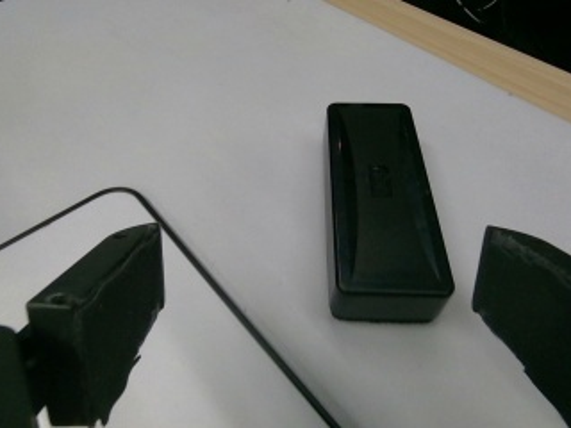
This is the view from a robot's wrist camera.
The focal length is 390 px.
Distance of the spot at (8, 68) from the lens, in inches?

The depth is 12.0 inches.

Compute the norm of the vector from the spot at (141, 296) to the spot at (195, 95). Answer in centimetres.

I'd say 22.8 centimetres.

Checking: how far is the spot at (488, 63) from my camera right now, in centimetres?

Approximately 32.8 centimetres.

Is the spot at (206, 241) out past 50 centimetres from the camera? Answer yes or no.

no

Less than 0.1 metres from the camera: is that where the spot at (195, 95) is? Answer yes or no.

no

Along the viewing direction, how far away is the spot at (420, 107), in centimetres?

Looks like 26.8 centimetres.

